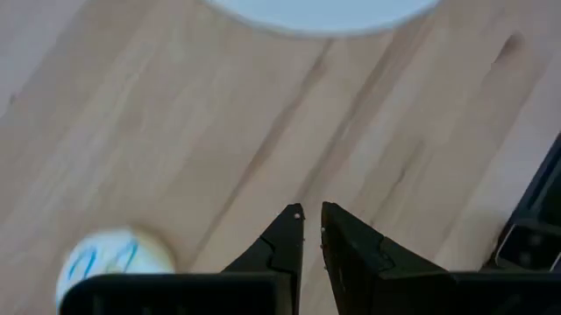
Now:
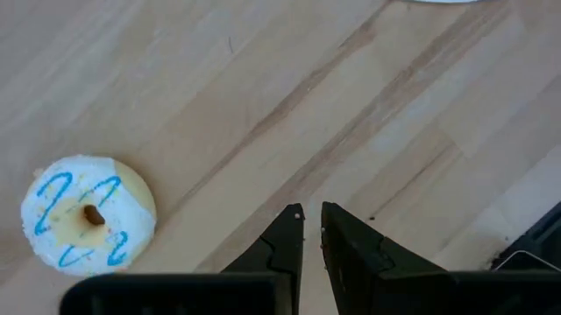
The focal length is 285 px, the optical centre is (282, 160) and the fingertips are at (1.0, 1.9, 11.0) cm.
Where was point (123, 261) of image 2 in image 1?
out of view
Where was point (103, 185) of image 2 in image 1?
[124, 251]
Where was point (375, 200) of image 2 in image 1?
[370, 207]
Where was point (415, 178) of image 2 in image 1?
[401, 180]
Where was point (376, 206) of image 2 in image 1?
[373, 211]
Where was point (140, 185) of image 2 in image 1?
[156, 245]
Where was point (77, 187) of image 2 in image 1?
[102, 259]
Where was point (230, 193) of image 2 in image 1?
[240, 232]
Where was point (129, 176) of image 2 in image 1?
[145, 240]
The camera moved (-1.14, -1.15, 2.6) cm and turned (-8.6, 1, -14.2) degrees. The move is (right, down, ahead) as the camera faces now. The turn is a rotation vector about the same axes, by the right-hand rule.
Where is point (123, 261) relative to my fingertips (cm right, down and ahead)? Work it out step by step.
Match in image 1: out of view, so can't triangulate
Depth: about 19.9 cm
Right of the camera: about -11.3 cm
Down from the camera: about 7.2 cm
Offset = (right, down, depth) - fingertips = (-11.3, 7.2, 19.9) - (1.0, 1.9, 11.0) = (-12.3, 5.3, 8.9) cm
Between the fingers? no
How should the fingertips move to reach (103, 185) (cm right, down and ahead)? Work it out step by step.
Match in image 1: (124, 251)
Lens distortion: small
Without the rotation = (124, 251) rotated by (8.6, -1, 14.2) degrees = (110, 166)
Disparity in y = 166 - 185 = -19 px
Pixels from centre = 166 - 160 = 6 px
Depth = (focal length * move down - pixels from centre * move ahead) / disparity = (285 * (-1.15) - 6 * 2.6) / (-19) = (-327.75 - 15.6) / (-19) = -343.35 / (-19) = 18.1 cm
Right of the camera = (x - centre x) * depth / focal length = (103 - 282) * 18.1 / 285 = -11.4 cm
Down from the camera = (y - centre y) * depth / focal length = (185 - 160) * 18.1 / 285 = 1.6 cm
Offset = (right, down, depth) - fingertips = (-11.4, 1.6, 18.1) - (1.0, 1.9, 11.0) = (-12.4, -0.3, 7.1) cm
Between the fingers? no
